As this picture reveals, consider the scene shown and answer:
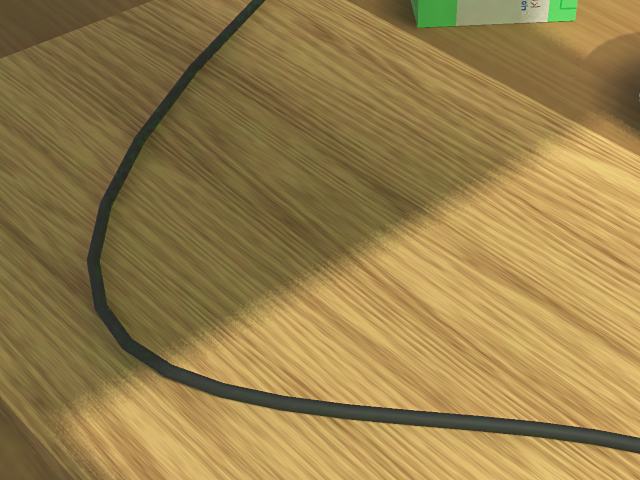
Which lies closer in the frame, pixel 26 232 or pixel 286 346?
pixel 286 346

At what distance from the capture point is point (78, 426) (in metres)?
0.361

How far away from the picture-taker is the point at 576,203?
44.0 cm

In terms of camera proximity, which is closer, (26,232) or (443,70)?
(26,232)

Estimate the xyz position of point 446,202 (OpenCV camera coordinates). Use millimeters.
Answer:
(45, -13, 442)

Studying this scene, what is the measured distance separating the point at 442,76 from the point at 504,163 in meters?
0.065

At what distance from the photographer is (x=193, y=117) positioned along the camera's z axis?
1.601ft

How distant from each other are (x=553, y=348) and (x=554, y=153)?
0.348ft

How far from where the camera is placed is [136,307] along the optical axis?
1.315 ft

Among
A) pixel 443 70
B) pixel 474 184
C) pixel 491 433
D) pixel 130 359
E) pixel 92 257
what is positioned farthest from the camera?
pixel 443 70

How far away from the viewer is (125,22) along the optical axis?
0.549 metres

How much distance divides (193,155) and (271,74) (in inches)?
2.52

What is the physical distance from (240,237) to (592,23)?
0.727 feet

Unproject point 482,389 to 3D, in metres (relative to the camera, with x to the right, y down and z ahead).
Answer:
(0.048, 0.044, 0.370)

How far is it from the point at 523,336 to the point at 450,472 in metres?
0.061

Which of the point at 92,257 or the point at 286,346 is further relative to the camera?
the point at 92,257

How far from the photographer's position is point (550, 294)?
403mm

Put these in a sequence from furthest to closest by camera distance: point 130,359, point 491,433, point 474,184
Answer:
point 474,184
point 130,359
point 491,433

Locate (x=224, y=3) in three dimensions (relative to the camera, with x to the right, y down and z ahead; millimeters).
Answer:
(-43, -106, 561)

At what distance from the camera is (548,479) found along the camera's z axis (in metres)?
0.342

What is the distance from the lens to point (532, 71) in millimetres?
529

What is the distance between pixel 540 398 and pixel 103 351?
0.134 metres

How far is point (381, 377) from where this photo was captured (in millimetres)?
374
